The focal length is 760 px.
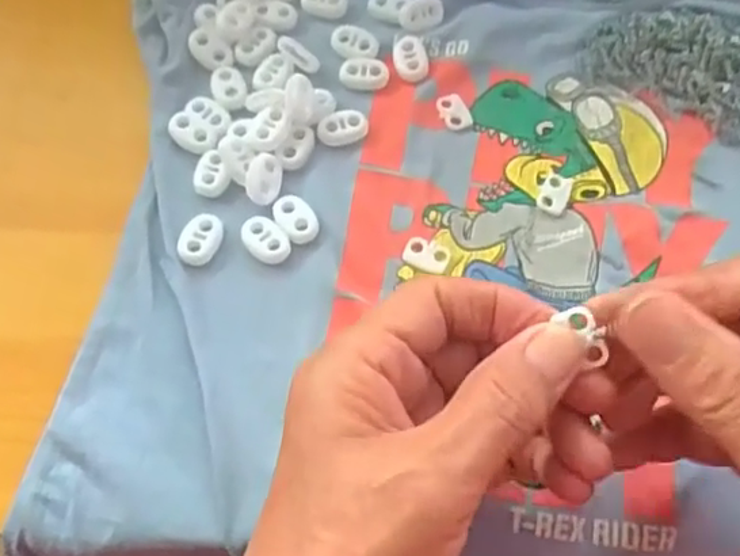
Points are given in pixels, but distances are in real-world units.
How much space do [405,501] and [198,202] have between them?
0.181 m

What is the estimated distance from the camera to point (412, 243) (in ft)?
1.011

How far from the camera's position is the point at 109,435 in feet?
0.906

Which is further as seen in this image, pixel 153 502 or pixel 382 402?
pixel 153 502

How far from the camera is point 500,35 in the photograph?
1.160ft

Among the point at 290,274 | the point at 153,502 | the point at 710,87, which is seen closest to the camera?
the point at 153,502

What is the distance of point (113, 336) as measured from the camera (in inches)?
11.43

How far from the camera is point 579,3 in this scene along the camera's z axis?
36.4 centimetres

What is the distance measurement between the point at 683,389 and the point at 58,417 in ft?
0.696

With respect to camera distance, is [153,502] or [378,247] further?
[378,247]

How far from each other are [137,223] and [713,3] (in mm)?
286

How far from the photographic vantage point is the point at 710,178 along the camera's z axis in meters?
0.323

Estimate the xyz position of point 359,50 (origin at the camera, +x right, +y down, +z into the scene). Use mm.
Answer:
(-5, -105, 349)

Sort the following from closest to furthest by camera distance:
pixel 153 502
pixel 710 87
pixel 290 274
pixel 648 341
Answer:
pixel 648 341 < pixel 153 502 < pixel 290 274 < pixel 710 87

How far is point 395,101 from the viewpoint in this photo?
1.117 ft

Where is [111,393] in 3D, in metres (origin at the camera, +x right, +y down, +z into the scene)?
(-0.097, 0.044, 0.285)

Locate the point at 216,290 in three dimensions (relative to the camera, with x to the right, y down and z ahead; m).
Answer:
(-0.061, 0.005, 0.300)

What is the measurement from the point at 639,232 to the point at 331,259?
126mm

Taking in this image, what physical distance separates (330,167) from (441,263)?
0.065 metres

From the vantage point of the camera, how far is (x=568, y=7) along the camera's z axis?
36.2 cm

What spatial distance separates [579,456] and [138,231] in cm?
19.4

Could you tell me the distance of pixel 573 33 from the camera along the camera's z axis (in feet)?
1.161

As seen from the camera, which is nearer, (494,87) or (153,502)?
(153,502)
